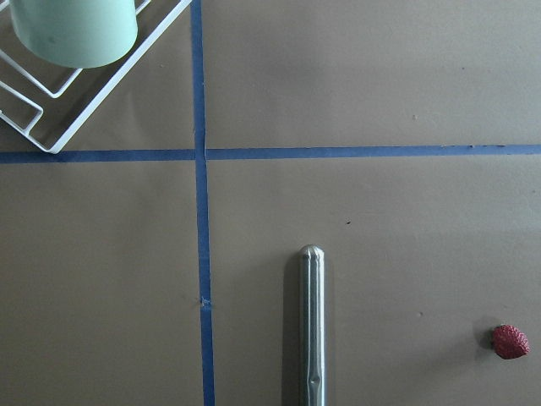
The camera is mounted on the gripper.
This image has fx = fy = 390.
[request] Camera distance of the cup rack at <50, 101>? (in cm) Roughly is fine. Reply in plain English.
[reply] The camera is 33 centimeters from the cup rack at <50, 101>.
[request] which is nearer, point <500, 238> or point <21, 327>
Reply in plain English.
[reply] Point <21, 327> is closer.
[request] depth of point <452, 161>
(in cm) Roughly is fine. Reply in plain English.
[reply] Somewhere near 39 centimeters.
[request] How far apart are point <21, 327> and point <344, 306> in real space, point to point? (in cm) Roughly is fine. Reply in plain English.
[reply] It comes to 28 centimeters.
